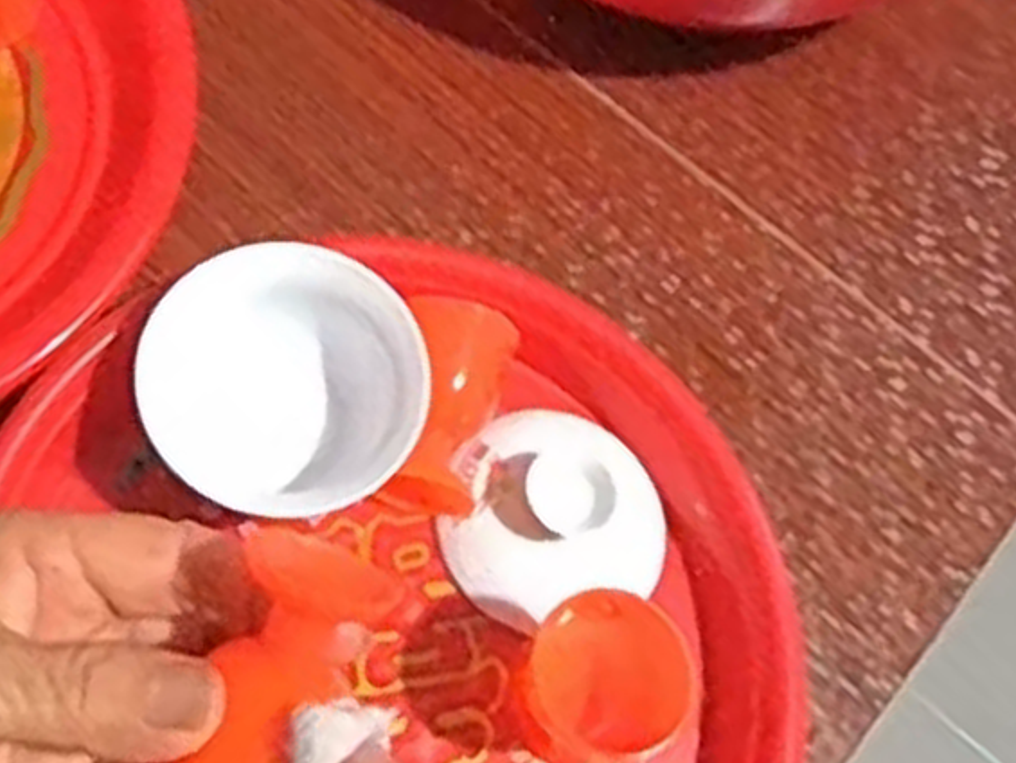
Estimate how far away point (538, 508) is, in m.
0.399
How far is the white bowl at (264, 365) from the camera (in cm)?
40.9
